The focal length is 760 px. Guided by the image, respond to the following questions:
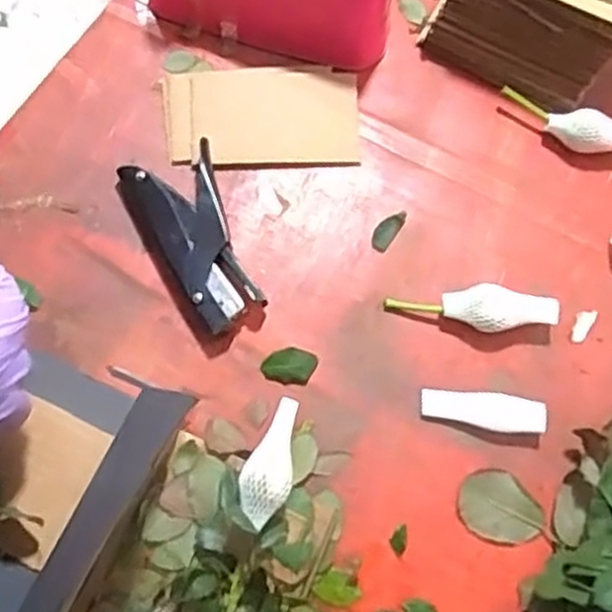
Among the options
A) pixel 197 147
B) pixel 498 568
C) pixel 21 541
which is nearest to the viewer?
pixel 21 541

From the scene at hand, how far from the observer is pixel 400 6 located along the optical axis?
659mm

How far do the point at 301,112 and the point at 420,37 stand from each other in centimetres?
12.9

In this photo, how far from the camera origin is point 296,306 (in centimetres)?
58.1

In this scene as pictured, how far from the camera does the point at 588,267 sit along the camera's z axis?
60.9 cm

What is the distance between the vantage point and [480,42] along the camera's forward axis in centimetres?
61.8

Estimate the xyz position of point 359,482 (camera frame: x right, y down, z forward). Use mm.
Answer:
(37, 121, 547)

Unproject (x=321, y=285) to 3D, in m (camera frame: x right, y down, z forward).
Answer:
(0.012, -0.017, 0.588)

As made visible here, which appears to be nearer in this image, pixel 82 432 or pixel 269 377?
pixel 82 432

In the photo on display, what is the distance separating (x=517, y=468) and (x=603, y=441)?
0.062 meters

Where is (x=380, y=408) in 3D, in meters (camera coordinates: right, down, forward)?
(0.054, 0.072, 0.563)

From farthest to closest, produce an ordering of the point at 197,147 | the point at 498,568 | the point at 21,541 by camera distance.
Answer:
1. the point at 197,147
2. the point at 498,568
3. the point at 21,541

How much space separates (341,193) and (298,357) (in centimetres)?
14.0

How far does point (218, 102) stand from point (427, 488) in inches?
13.35

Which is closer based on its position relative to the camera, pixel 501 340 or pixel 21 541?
pixel 21 541

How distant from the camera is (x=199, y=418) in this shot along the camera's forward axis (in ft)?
1.793

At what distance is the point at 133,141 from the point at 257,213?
120 mm

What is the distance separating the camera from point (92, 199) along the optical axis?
596mm

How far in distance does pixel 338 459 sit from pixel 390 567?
78 millimetres

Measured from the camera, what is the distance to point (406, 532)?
0.541m

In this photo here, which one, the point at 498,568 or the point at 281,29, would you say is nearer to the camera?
the point at 498,568

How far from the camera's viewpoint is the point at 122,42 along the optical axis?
63.3 cm

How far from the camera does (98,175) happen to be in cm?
60.0
